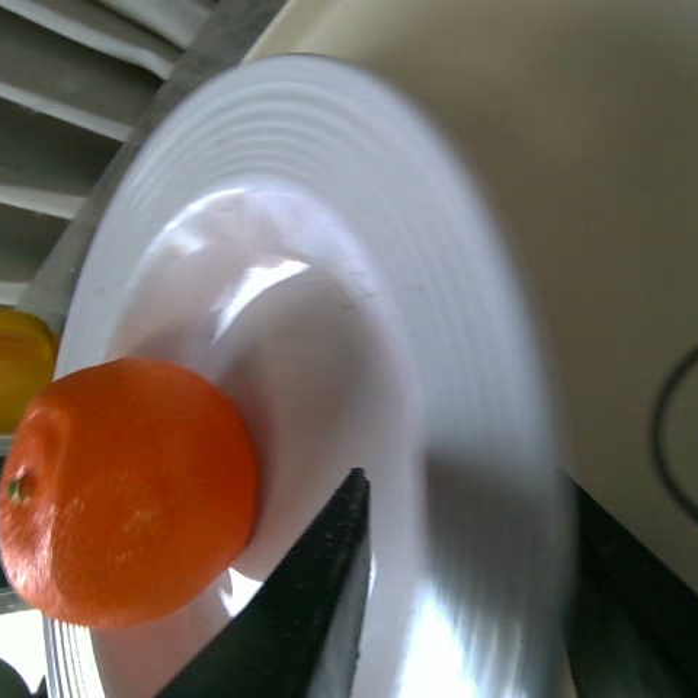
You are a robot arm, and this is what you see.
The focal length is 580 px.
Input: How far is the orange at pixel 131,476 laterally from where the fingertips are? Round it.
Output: Roughly 8 centimeters to the left for the orange at pixel 131,476.
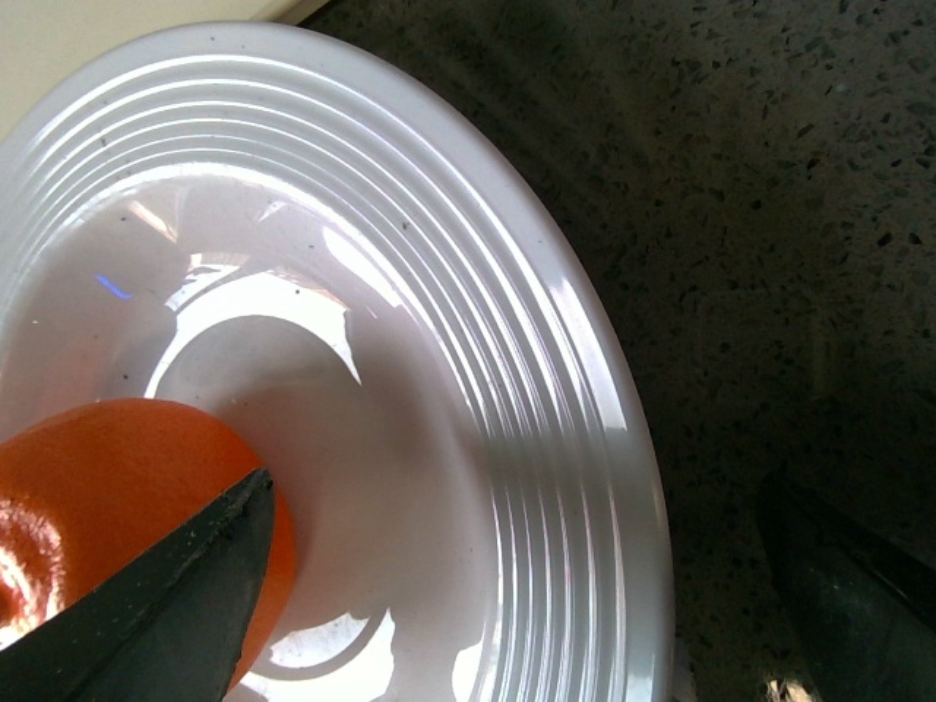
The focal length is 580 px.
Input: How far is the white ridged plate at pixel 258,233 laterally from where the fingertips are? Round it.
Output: Roughly 6 centimeters to the left for the white ridged plate at pixel 258,233.
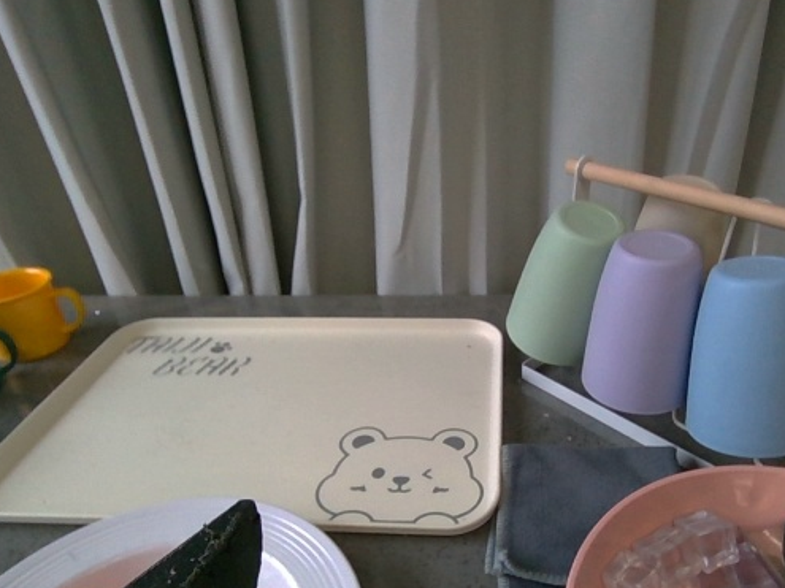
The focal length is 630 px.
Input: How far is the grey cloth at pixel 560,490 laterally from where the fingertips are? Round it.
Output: Roughly 5 centimeters to the right for the grey cloth at pixel 560,490.
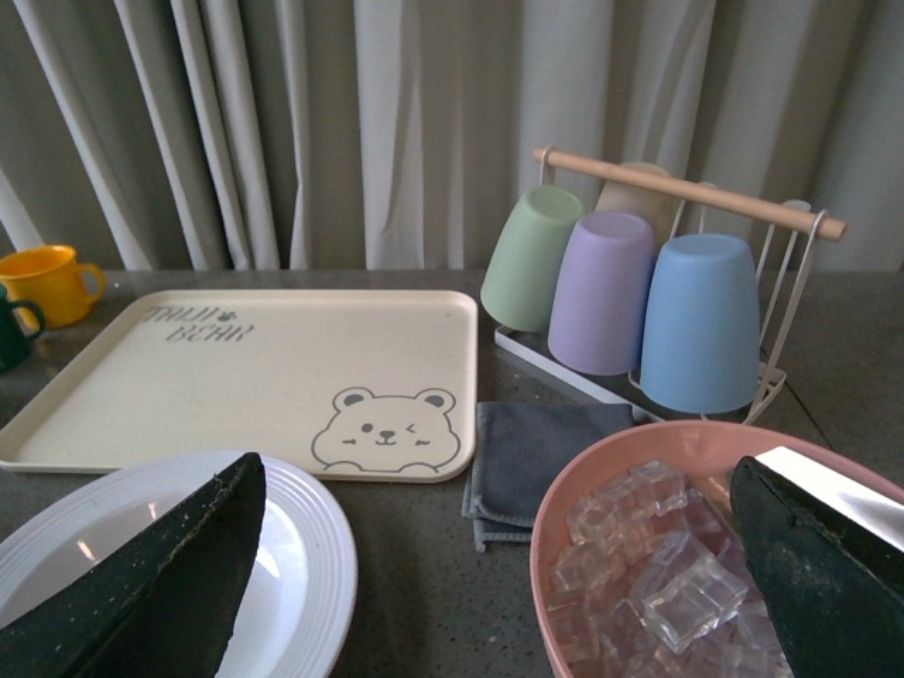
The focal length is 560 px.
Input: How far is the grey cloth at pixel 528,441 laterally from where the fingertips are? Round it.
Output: Roughly 5 centimeters to the right for the grey cloth at pixel 528,441.
